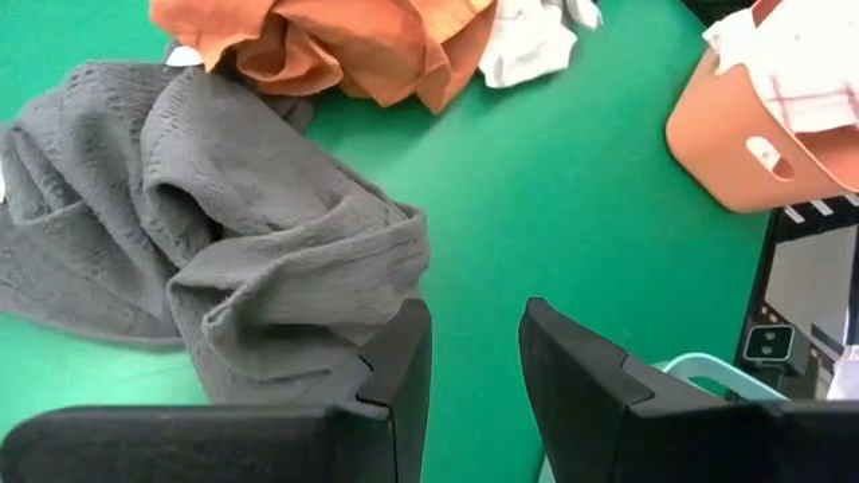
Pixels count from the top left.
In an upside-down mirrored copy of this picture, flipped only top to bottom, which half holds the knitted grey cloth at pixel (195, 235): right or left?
left
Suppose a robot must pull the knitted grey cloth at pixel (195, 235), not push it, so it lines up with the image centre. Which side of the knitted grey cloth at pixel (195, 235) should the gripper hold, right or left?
right
